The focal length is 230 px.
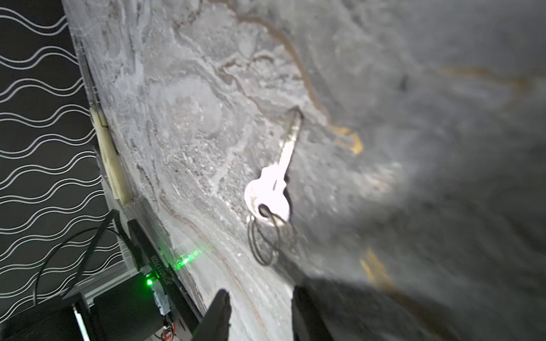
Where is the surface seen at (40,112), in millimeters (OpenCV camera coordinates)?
(-366, -85, 347)

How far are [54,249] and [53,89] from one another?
0.291 metres

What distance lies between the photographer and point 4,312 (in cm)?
41.2

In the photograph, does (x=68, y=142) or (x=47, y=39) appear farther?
(x=68, y=142)

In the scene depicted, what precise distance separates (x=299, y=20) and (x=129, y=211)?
1.106ft

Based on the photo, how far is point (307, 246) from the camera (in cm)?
8.5

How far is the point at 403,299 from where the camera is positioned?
0.065 m

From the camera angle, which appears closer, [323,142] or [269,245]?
[323,142]

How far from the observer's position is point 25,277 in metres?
0.416

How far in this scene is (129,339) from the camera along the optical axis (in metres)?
0.231

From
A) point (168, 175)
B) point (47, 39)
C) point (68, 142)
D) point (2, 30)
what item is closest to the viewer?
point (168, 175)

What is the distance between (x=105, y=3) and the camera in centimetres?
16.4

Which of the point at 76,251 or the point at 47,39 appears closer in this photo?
the point at 47,39

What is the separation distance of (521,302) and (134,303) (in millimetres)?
294

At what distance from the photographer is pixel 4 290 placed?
399 millimetres

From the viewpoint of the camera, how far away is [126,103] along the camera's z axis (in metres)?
0.196

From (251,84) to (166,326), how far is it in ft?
0.908

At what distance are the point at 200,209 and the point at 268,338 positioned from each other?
0.257ft

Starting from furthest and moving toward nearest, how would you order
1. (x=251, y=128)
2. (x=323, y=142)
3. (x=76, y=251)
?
(x=76, y=251)
(x=251, y=128)
(x=323, y=142)

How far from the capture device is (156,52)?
0.127 metres

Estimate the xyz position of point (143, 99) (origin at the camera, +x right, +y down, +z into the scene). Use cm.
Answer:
(-9.3, -4.7, 16.2)

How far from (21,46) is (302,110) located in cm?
45.2

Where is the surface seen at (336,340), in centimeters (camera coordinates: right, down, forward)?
(2.3, 5.9, 8.8)
